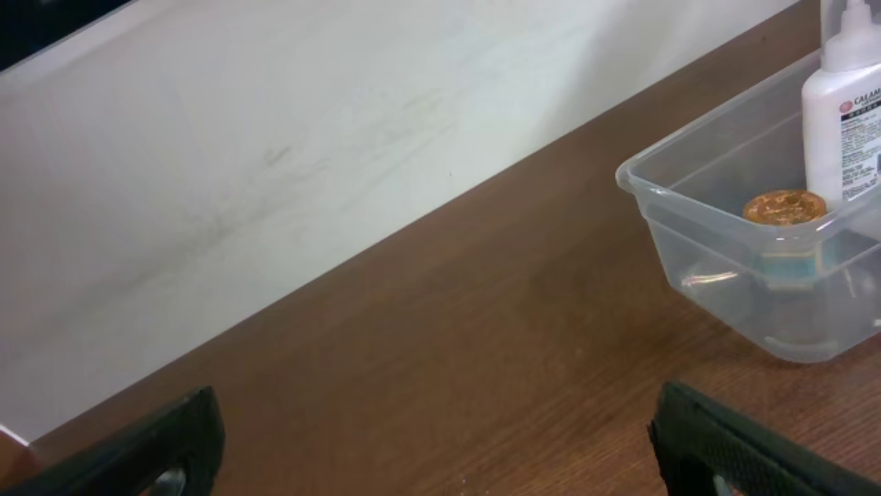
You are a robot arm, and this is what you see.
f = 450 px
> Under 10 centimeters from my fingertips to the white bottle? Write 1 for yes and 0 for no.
0
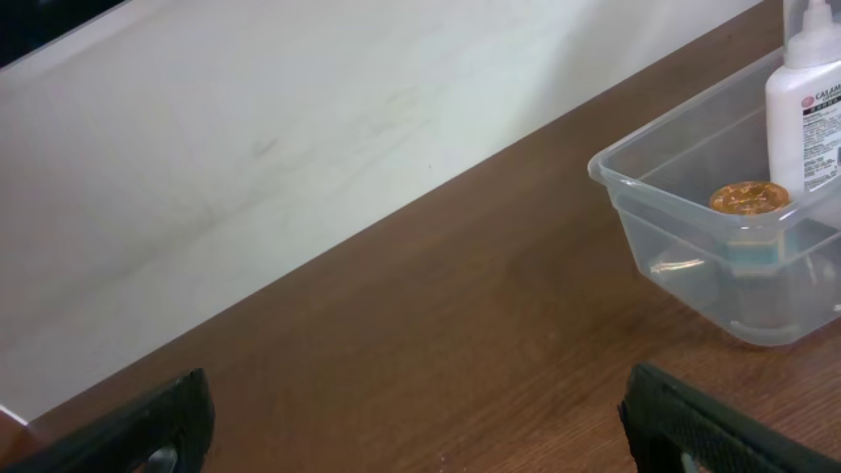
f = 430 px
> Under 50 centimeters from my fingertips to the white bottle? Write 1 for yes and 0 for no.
1
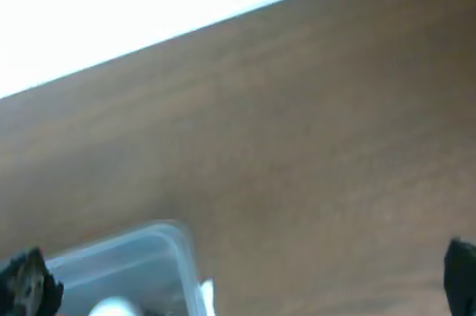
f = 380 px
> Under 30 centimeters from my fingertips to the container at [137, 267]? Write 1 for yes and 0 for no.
1
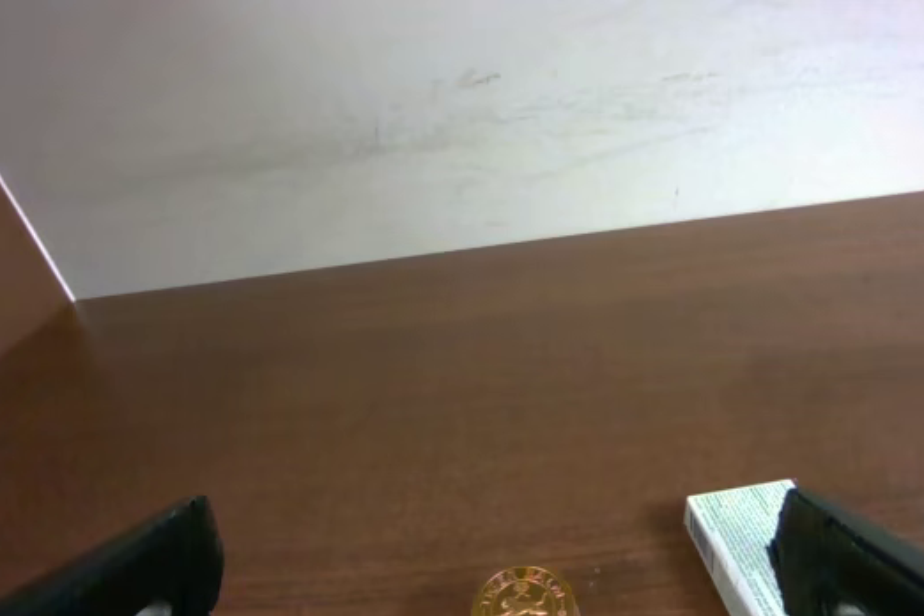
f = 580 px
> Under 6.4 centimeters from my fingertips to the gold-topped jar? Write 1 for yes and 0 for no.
0
